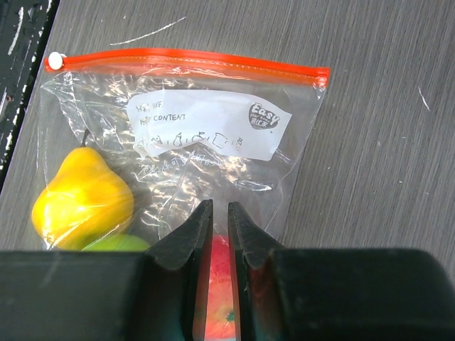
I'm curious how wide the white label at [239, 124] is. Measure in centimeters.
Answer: 4.3cm
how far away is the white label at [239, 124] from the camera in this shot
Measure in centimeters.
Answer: 21.4cm
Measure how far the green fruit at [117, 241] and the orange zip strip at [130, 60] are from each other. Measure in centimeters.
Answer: 14.8cm
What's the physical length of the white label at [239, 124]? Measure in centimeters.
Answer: 12.4cm
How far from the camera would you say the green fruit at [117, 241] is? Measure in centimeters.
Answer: 22.0cm
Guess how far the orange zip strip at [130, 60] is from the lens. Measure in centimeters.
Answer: 23.0cm
